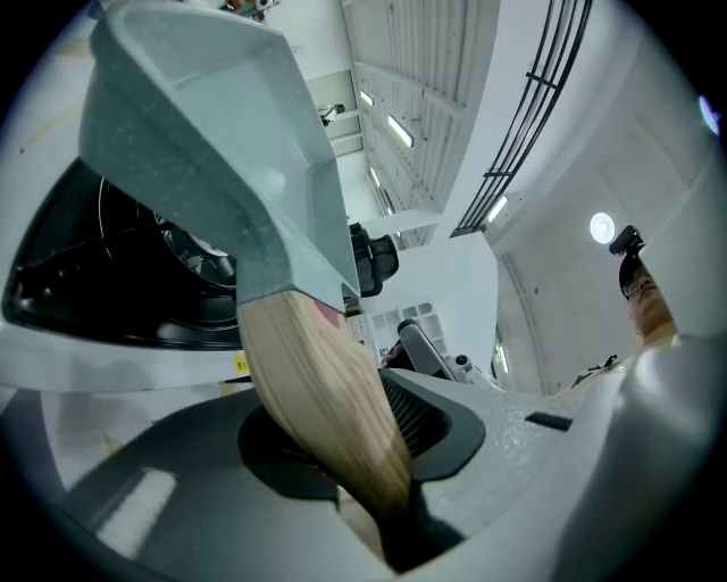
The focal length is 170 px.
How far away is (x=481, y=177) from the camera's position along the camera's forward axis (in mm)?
1788

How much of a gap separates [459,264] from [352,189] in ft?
11.74

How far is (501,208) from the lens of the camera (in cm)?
412.0

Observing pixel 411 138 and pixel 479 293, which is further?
pixel 479 293

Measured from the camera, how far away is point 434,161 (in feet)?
7.92

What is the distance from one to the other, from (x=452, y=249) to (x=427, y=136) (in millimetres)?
2195

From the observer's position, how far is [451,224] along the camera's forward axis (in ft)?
9.17

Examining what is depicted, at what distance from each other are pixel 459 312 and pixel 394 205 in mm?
3107

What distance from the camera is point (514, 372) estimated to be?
3744 mm

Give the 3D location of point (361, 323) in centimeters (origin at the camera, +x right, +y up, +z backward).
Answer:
(-3.4, -49.5, -248.6)

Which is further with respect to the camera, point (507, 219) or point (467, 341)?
point (507, 219)

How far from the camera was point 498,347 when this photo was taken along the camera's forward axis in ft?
14.34

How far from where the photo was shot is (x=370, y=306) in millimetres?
3132

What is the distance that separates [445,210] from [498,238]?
313.0 cm

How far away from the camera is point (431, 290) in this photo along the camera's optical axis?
10.315ft

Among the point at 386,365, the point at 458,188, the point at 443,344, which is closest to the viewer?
the point at 386,365

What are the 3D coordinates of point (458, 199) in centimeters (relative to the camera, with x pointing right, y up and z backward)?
(138.7, 133.2, -217.2)
